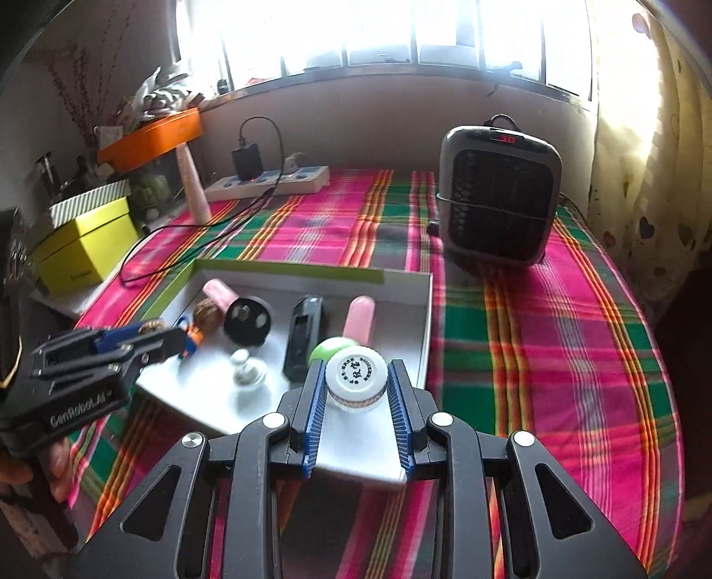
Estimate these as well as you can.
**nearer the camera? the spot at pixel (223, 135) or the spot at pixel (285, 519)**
the spot at pixel (285, 519)

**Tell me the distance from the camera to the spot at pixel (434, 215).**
34.1 centimeters

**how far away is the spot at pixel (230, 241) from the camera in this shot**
34.2 centimeters

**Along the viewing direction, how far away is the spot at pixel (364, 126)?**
48.1 centimeters

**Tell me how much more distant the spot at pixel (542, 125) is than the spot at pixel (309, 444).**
30.6 centimeters

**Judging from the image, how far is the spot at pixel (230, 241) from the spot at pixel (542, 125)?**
62.3 centimeters

